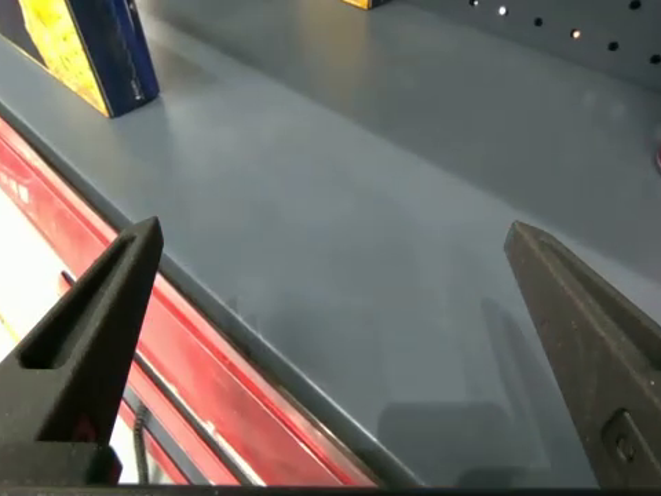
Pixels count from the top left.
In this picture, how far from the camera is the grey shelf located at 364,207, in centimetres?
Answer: roughly 20.3 centimetres
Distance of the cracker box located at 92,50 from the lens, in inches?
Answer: roughly 8.4 inches
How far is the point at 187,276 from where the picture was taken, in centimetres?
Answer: roughly 17.3 centimetres
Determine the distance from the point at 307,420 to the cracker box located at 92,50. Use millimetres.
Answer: roughly 201 millimetres
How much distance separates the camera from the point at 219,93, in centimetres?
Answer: roughly 26.0 centimetres
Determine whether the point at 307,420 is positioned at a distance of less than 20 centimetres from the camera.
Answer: yes
